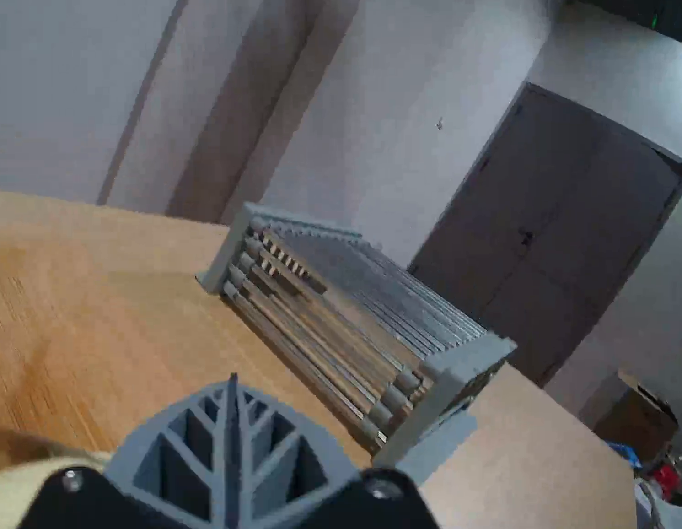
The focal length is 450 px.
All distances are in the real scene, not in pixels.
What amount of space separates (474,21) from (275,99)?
1.836 meters

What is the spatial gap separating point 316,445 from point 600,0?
5153mm

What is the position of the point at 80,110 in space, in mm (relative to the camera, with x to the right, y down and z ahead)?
(-773, -477, 1206)

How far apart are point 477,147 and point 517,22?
3.616 feet

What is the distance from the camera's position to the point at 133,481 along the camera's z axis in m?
0.070

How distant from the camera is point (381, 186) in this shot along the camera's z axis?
332.4 centimetres

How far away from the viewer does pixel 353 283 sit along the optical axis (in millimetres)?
373

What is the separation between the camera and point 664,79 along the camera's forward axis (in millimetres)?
3631

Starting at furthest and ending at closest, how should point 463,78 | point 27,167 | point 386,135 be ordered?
point 463,78
point 386,135
point 27,167

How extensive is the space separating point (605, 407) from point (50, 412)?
4309mm

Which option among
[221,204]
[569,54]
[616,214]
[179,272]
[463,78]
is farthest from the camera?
[569,54]

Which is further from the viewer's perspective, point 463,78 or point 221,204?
point 463,78

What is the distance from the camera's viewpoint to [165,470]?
0.081 meters

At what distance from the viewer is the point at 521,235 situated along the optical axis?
410.3cm

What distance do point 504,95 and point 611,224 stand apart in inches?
55.52

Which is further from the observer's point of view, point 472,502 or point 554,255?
point 554,255

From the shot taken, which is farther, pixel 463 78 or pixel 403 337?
pixel 463 78

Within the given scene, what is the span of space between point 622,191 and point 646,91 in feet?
2.918

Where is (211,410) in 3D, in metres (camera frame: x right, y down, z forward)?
(-0.029, 0.034, 0.098)

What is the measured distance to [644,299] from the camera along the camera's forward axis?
3.644 m

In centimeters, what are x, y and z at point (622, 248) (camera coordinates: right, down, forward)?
(227.1, -13.0, 370.8)

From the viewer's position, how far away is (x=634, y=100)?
376.4cm

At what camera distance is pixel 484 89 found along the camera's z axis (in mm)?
3713
